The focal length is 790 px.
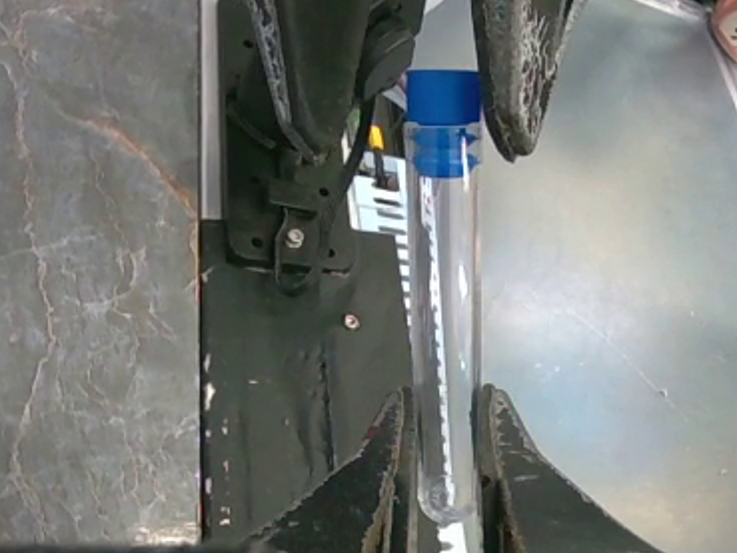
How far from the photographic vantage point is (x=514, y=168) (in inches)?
21.42

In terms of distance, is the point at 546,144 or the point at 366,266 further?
the point at 546,144

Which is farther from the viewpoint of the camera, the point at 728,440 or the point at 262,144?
the point at 728,440

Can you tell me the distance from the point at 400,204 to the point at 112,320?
0.615ft

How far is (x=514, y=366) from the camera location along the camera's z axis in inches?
17.96

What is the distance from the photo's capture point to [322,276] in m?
0.429

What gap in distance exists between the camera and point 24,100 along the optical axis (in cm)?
41.4

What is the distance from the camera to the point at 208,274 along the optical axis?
0.406 metres

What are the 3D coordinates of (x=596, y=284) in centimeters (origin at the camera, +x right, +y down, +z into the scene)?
(15.5, 0.5, 52.1)

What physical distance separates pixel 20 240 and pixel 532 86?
0.317 m

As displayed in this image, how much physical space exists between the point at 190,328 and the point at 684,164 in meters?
0.450

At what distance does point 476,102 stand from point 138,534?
27.3 centimetres

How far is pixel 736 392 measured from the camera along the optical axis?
1.732ft

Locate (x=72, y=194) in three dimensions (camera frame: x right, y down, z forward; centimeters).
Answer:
(-14.3, -4.0, 39.9)

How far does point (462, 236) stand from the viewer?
0.129 meters

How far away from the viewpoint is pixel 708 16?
0.796 m

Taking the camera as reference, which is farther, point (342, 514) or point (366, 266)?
point (366, 266)
